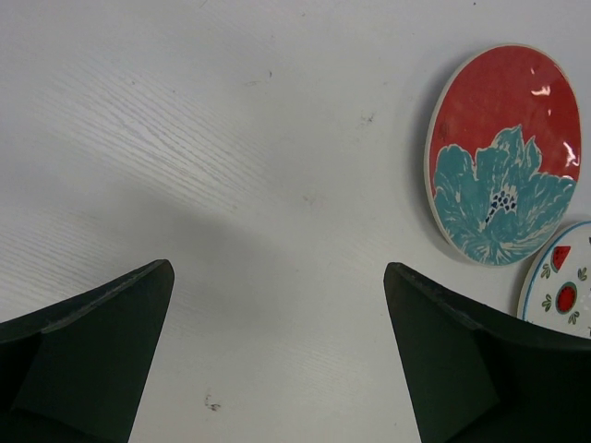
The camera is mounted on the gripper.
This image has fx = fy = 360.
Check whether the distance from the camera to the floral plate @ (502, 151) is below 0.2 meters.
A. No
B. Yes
A.
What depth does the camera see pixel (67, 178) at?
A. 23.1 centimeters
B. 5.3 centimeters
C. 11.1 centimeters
A.
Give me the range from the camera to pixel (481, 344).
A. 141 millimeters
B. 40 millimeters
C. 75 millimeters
C.
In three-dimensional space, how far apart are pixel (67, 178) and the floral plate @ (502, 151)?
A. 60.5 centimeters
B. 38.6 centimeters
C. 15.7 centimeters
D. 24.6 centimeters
B.
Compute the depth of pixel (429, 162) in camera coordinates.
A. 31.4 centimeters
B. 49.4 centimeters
A.
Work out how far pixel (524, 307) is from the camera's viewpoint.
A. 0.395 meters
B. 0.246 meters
A.
